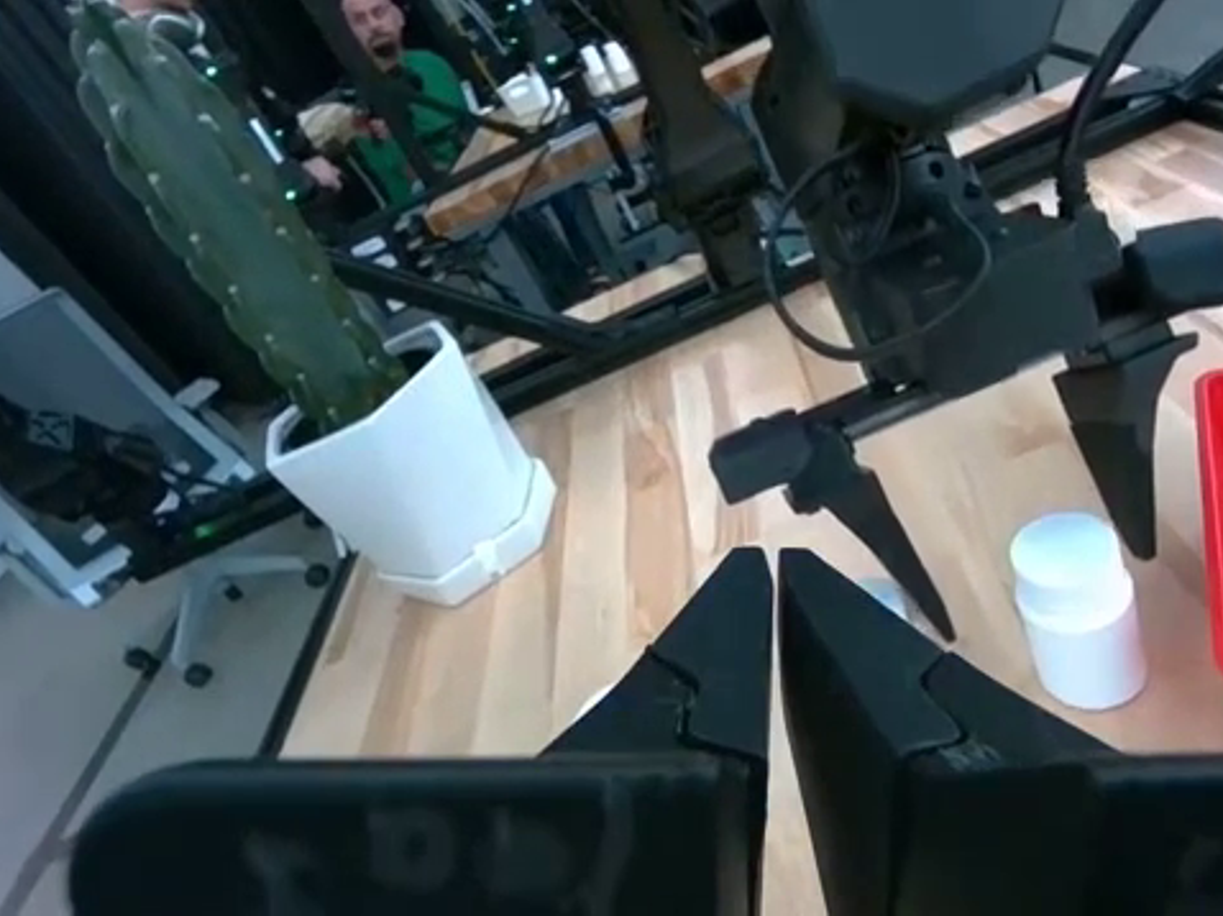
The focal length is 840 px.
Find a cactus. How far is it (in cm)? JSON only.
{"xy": [193, 170], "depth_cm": 41.2}
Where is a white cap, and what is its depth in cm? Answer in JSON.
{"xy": [1075, 587], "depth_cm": 28.1}
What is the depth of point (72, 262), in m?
3.255
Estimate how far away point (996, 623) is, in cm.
36.1
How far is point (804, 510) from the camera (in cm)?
27.7
